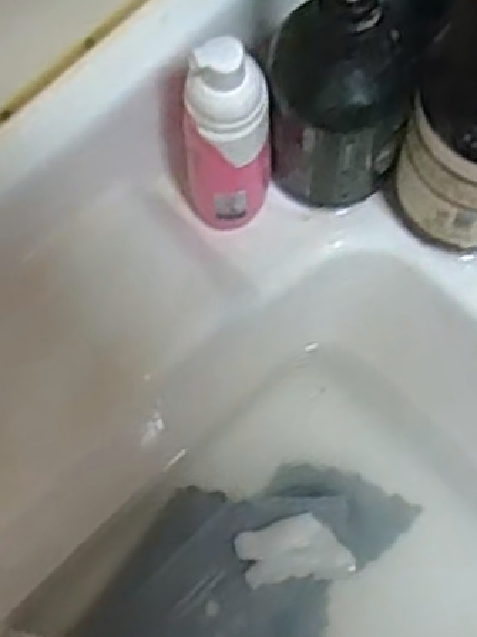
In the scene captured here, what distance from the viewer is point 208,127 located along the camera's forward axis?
42.7 cm

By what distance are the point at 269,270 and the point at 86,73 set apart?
12.8 cm

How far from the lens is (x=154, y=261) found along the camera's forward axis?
48.8 centimetres

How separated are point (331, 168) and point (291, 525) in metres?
0.207

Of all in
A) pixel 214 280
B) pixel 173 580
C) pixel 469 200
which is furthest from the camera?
pixel 173 580

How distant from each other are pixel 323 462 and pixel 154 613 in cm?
13.2

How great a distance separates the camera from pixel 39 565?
54.6 cm

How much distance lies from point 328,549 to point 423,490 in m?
0.070

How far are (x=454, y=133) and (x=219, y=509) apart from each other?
0.256m

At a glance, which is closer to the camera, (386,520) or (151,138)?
(151,138)

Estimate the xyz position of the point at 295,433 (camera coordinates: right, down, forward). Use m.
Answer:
(0.034, 0.069, 0.596)

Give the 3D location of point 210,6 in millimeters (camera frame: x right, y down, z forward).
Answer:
(-13, -143, 467)

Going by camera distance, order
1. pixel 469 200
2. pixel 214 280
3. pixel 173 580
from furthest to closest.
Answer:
pixel 173 580, pixel 214 280, pixel 469 200

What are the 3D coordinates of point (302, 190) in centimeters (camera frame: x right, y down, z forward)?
(3.2, -6.5, 51.5)

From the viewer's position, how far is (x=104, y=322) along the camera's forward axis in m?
0.482

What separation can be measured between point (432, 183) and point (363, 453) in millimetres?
196

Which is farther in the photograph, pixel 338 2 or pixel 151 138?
pixel 151 138

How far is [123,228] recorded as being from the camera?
0.484m

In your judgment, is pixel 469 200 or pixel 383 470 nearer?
pixel 469 200

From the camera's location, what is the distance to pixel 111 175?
0.486 meters

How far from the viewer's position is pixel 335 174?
46.6 centimetres

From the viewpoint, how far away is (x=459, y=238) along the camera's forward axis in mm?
479

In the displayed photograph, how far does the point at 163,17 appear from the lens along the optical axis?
46.3 cm
